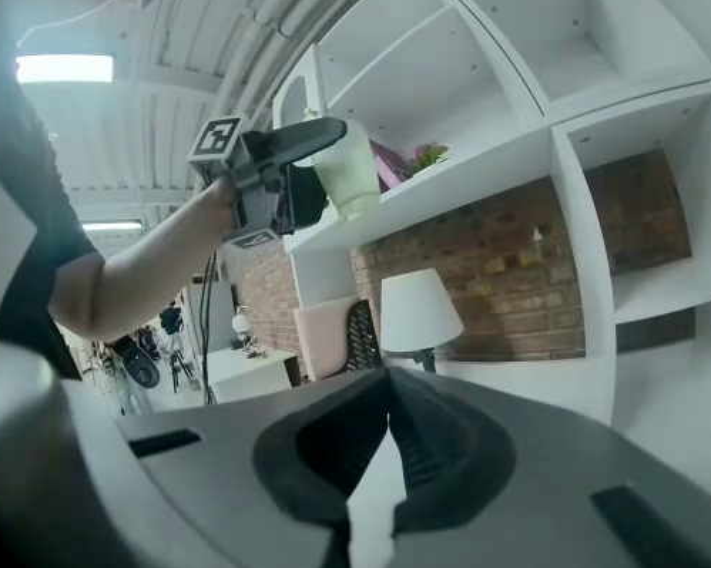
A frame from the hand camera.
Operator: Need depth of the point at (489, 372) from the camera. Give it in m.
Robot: 0.470
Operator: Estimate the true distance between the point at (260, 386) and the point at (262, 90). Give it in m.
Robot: 2.051
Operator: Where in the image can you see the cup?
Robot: (348, 172)
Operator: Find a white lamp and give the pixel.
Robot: (421, 309)
